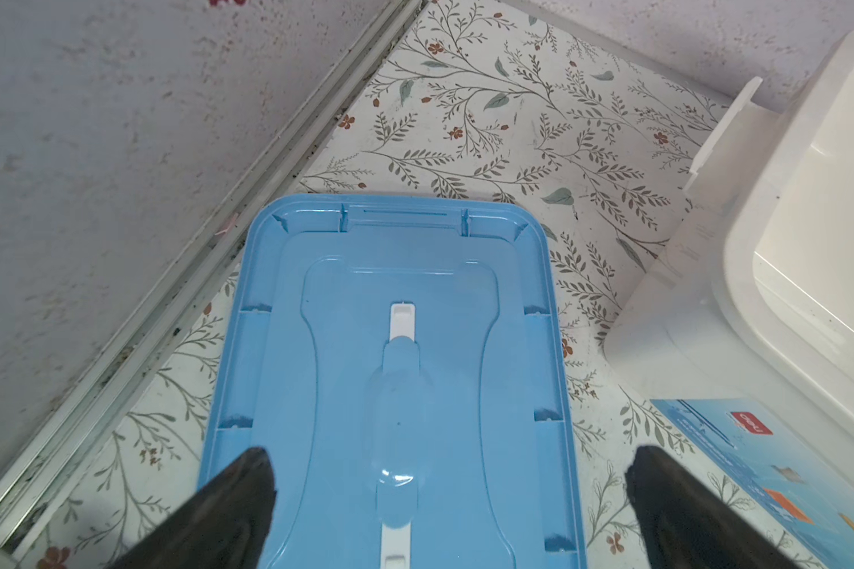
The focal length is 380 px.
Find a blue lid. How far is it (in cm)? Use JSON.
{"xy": [393, 373], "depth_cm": 28.4}
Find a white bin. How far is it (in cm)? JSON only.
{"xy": [838, 292], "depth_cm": 33.5}
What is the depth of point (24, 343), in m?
0.26
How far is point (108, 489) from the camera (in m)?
0.24
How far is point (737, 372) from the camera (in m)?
0.19
